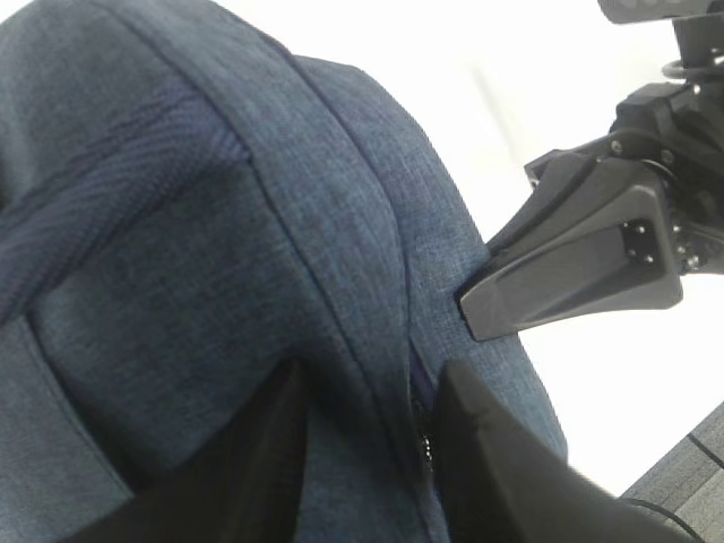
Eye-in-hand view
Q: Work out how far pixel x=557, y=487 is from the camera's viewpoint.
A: Pixel x=557, y=487 sits about 7.3 cm away.
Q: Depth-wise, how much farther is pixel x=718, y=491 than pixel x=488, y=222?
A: 101.4 cm farther.
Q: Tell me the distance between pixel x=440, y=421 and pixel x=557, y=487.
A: My estimate is 3.7 cm.
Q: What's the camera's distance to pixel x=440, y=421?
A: It's 10.8 cm away.
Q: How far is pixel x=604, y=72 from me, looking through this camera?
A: I'd estimate 40.3 cm.
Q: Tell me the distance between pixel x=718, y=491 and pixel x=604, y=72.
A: It comes to 140.5 cm.
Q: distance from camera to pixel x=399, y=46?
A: Maybe 35.3 cm.
